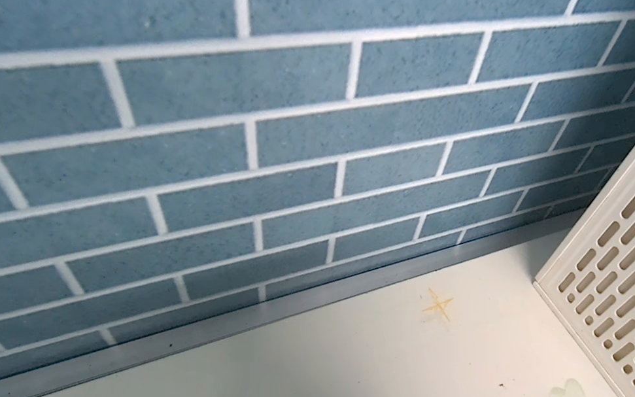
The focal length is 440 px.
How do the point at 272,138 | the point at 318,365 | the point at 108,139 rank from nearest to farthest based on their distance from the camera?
the point at 108,139, the point at 272,138, the point at 318,365

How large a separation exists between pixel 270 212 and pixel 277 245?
0.130ft

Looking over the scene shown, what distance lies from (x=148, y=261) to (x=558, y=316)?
1.173 ft

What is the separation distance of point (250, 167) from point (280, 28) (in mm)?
86

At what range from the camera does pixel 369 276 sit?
0.414 meters

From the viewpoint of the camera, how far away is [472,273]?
41.2cm

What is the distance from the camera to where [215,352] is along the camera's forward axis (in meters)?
0.351

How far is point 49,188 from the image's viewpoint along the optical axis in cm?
25.9

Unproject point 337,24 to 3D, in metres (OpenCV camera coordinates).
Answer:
(0.012, -0.084, 0.247)

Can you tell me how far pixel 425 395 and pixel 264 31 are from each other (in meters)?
0.268

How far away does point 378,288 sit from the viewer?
0.395m

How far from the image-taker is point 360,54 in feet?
0.867

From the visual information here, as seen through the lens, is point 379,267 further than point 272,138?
Yes

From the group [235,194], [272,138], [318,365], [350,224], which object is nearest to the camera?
[272,138]

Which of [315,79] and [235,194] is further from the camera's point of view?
[235,194]

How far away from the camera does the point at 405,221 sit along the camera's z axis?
40.1 cm

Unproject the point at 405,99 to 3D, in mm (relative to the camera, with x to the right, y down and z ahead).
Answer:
(60, -60, 298)

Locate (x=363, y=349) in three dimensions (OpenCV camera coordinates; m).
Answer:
(0.039, 0.120, 0.355)

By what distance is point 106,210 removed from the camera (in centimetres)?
28.1

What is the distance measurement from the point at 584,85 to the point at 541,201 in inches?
5.88

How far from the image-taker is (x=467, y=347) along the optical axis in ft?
1.179

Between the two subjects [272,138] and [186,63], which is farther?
[272,138]

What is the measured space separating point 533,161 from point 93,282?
1.242ft
